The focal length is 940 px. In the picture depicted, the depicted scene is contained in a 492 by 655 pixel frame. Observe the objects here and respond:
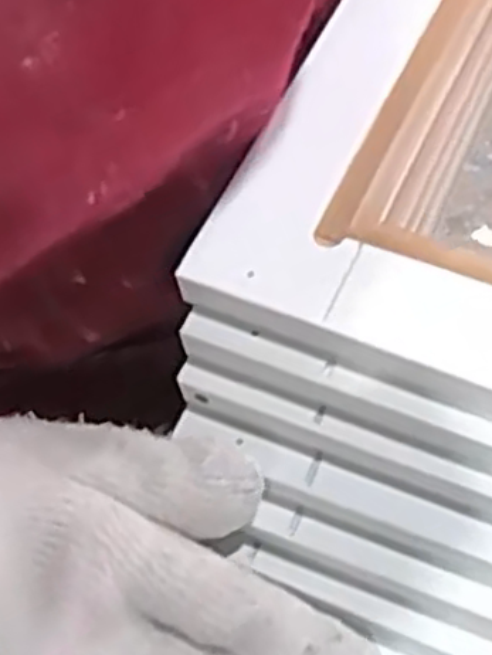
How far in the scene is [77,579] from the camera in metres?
0.23

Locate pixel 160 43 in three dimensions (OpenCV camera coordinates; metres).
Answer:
(-0.017, -0.057, 0.198)

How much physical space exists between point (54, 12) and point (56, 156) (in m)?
0.04

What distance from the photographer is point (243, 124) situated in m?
0.26

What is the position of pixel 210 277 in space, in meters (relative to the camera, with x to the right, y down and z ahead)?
(-0.009, -0.012, 0.243)

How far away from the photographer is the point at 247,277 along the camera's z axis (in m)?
0.24

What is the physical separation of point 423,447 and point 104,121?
0.361 feet

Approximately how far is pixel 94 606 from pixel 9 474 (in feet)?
0.13

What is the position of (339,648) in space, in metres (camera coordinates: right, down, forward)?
(0.025, 0.085, 0.240)

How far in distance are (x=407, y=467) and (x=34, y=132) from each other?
0.12m

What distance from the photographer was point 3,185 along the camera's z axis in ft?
0.68

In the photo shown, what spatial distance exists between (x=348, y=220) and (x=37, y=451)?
0.336 feet

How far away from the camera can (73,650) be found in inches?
8.98

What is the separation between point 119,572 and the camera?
0.23 m

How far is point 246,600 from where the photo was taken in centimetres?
23.8

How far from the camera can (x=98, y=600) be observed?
0.23 meters

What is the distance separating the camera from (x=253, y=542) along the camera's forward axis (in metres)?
0.27

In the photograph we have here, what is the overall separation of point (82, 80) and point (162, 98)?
0.081ft
